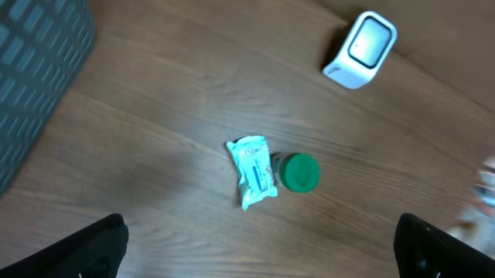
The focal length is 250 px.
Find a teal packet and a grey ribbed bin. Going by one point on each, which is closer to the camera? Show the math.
Teal packet: pixel (250, 153), depth ≈ 45.6 cm
Grey ribbed bin: pixel (47, 27), depth ≈ 26.2 cm
Depths: 26.2 < 45.6
Closer: grey ribbed bin
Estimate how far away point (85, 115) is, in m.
0.408
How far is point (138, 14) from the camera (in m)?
0.440
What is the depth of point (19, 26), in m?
0.224
